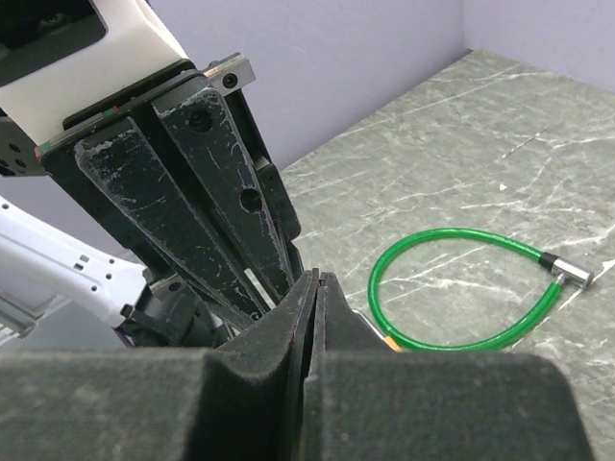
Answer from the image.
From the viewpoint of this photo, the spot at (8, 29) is 11.6 centimeters away.
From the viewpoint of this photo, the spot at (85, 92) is 14.1 centimeters away.
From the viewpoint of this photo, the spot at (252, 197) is 15.7 centimeters away.
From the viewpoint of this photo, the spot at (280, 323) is 9.5 centimeters away.
